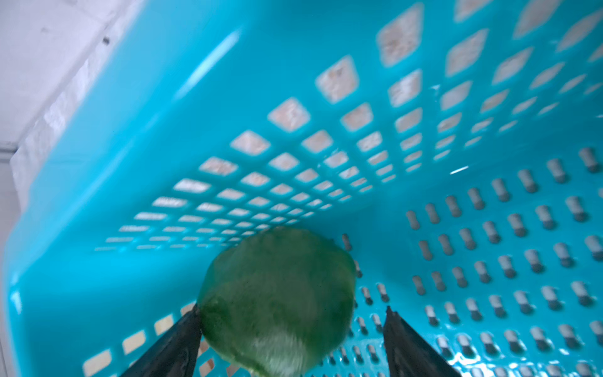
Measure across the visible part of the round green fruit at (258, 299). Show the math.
Physical span ≈ 7.2 cm
Edges: (199, 293), (353, 310)
Span in pixels = √((353 − 199)² + (310 − 293)²) = 155 px
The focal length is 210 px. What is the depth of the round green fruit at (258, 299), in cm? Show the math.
Distance = focal length × physical span / span in pixels = 210 × 7.2 / 155 = 9.8 cm
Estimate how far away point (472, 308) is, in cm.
10.2
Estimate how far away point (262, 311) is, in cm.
8.8
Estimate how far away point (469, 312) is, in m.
0.103
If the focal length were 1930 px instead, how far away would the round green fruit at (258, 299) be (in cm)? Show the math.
Distance = focal length × physical span / span in pixels = 1930 × 7.2 / 155 = 89.7 cm
